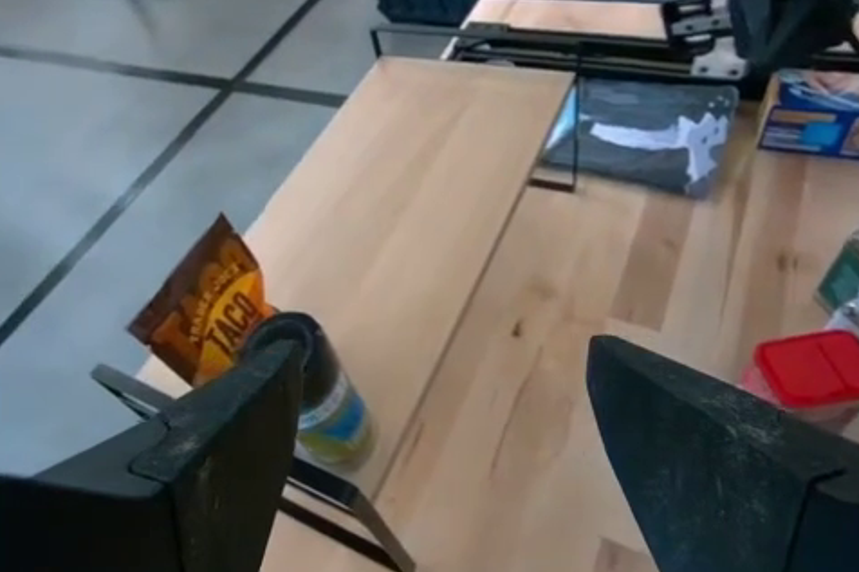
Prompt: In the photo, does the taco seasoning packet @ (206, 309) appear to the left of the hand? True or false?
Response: True.

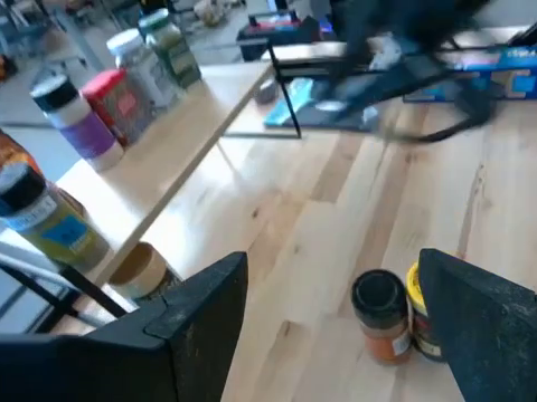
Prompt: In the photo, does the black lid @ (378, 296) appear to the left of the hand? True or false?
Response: False.

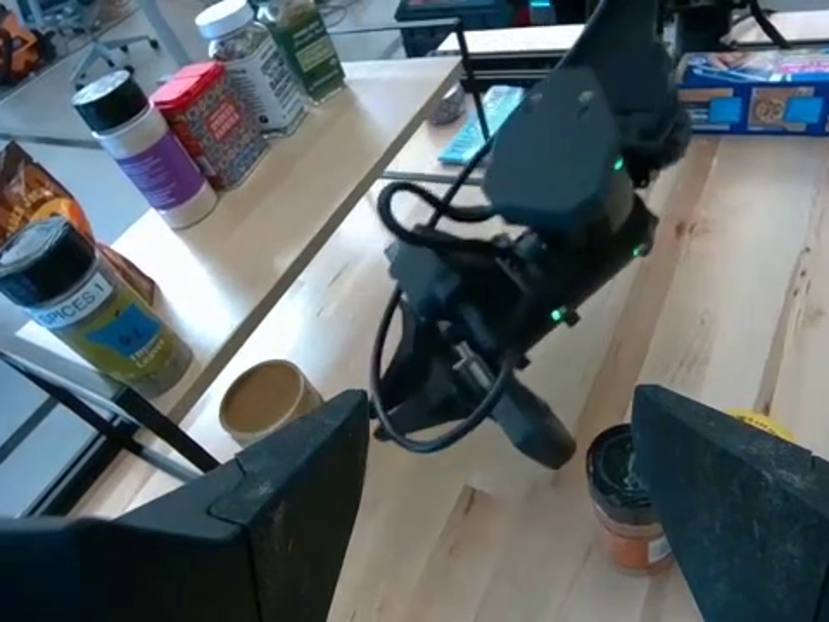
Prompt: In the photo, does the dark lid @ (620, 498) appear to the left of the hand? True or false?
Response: False.

